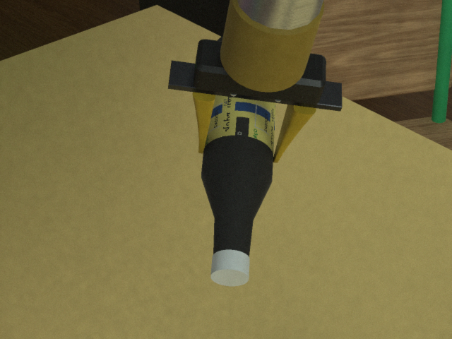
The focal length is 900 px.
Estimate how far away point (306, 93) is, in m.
0.667
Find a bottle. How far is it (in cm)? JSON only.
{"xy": [236, 179], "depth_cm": 72.8}
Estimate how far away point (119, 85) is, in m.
1.319
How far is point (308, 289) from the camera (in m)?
0.926
